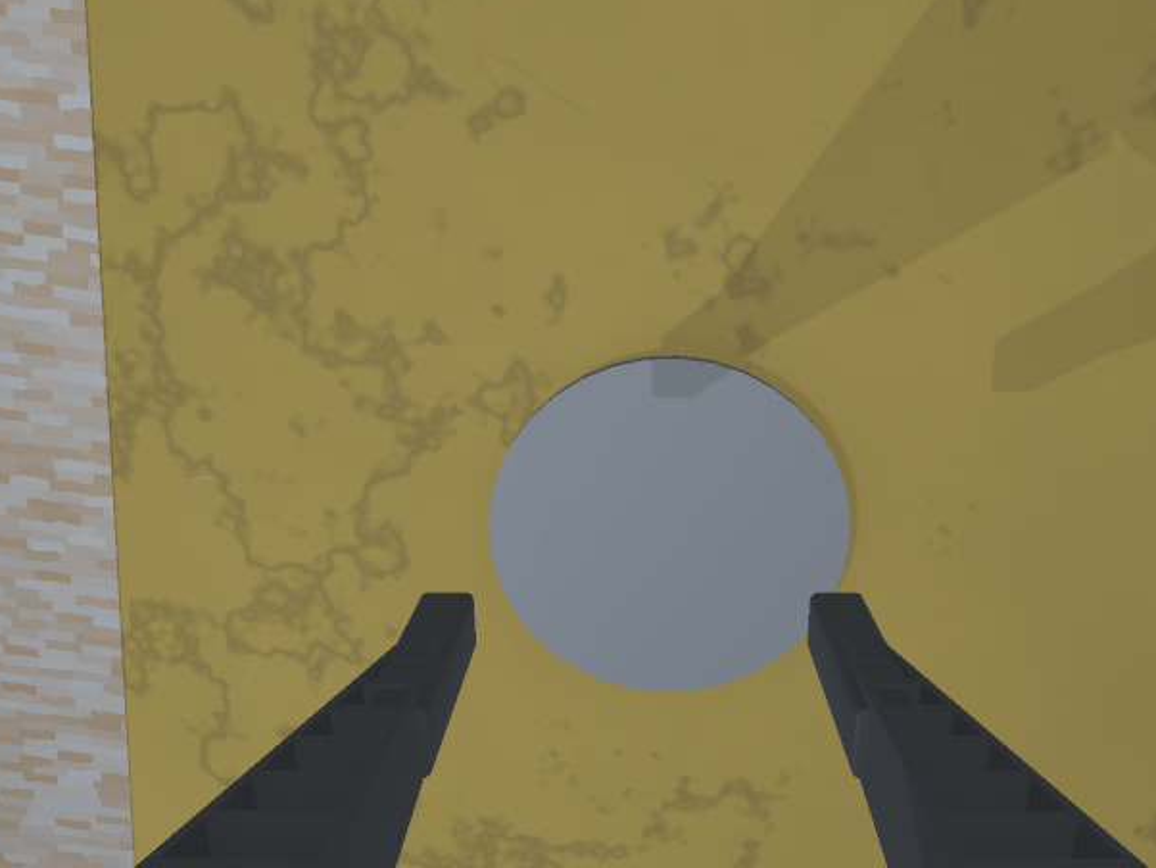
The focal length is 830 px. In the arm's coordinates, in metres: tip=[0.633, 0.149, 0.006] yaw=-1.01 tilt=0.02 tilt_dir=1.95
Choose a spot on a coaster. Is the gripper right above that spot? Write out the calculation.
Coaster: at (669, 523)
Spot straight below the gripper: (646, 493)
Gap right in the image ~ 0.006 m
Gap up in the image ~ -0.010 m
Image right, in the arm's axes = (cos(yaw), sin(yaw)) = (cos(-1.01), sin(-1.01)) = (0.532, -0.847)
Image up, in the arm's axes = (-sin(yaw), cos(yaw)) = (0.847, 0.532)
Move = gap right * image right + gap up * image up = 0.006 * (0.532, -0.847) + (-0.010) * (0.847, 0.532) = (-0.005, -0.010) m
Goal = tip + move = (0.633, 0.149) + (-0.005, -0.010) = (0.628, 0.139) m
Distance to move = sqrt((-0.005)**2 + (-0.010)**2) = 0.011 m
Lined up (within 0.02 m)? 0.011 < 0.02, so yes
